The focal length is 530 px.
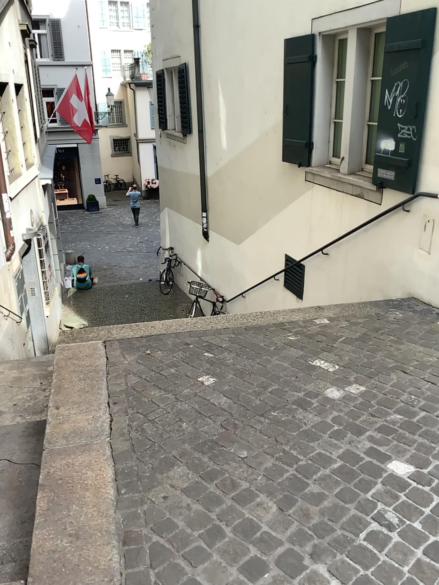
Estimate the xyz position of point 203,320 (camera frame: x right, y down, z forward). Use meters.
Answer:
(-0.13, 0.22, 4.19)

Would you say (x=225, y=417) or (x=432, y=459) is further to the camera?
(x=225, y=417)

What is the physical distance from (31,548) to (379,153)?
13.2ft

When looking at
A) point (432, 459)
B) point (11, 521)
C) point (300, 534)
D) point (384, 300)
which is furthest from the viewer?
point (384, 300)

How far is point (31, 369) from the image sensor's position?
487 cm

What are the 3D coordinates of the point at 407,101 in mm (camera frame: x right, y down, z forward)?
(1524, -1550, 4295)

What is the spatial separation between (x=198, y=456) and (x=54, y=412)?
95 centimetres

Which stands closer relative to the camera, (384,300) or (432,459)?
(432,459)

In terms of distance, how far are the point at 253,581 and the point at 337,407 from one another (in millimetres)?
1224

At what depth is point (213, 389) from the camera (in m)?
3.08

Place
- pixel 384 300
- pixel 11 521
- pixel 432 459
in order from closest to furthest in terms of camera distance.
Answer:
pixel 432 459 → pixel 11 521 → pixel 384 300

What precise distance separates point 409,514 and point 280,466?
1.86 feet

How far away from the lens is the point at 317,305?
14.9ft

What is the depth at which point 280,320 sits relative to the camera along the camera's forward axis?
4.10 metres

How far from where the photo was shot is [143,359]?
352 cm

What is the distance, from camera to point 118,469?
240cm

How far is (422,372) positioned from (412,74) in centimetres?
247

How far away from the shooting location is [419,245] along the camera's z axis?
4.34m

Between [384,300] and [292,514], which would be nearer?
[292,514]

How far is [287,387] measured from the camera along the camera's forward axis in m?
3.07

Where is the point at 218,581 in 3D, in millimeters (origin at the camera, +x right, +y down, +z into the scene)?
(-4, 990, 1800)

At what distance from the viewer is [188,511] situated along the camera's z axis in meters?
2.12

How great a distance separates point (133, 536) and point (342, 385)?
155 centimetres
